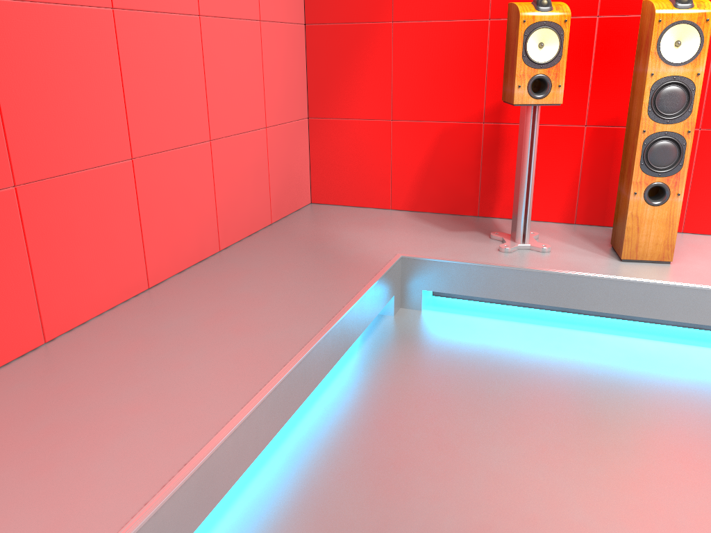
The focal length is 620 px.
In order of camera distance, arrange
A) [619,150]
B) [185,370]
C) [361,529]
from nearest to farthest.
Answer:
[361,529] < [185,370] < [619,150]

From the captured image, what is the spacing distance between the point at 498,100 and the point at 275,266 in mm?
1459

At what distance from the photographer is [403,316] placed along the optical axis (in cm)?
272

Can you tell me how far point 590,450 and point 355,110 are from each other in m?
2.25

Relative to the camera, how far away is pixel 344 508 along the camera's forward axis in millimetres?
1579

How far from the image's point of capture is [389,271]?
2588 millimetres

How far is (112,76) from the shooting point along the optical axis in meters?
2.08

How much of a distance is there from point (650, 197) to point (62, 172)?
2252mm

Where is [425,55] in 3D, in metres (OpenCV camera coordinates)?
(0.37, -1.10, 3.19)

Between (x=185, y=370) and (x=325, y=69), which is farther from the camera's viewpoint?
(x=325, y=69)

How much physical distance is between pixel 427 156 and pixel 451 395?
164 centimetres

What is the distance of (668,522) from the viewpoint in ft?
4.98

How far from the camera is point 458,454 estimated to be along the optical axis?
1.79 meters

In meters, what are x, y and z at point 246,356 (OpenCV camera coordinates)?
(-0.33, 0.27, 1.84)

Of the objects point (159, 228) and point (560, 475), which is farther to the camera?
point (159, 228)

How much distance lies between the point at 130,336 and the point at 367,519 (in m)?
0.96

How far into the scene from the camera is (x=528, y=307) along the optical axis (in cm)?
280

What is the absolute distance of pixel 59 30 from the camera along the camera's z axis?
1.85 m

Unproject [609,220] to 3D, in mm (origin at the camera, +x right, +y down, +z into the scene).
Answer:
(1288, -234, 3124)

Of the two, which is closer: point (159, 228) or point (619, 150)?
point (159, 228)

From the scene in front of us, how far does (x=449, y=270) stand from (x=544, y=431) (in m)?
0.93

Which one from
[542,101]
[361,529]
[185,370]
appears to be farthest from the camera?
[542,101]

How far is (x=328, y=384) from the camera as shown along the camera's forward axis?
2.17 m
